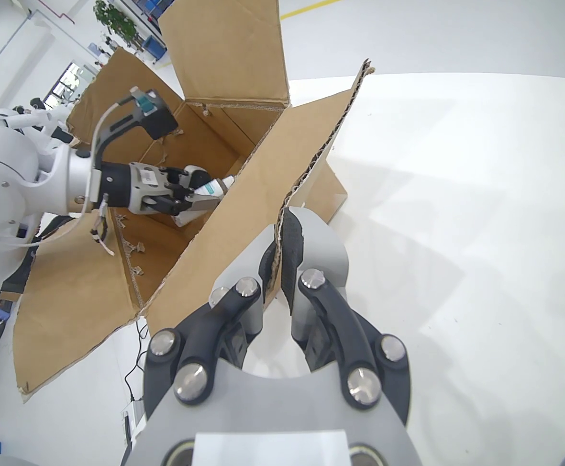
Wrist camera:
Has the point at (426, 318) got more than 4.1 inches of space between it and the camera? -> Yes
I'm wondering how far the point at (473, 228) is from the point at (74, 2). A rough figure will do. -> 300 inches
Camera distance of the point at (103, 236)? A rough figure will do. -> 12 inches
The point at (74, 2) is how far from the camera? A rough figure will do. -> 159 inches
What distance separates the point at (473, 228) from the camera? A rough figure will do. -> 9 inches
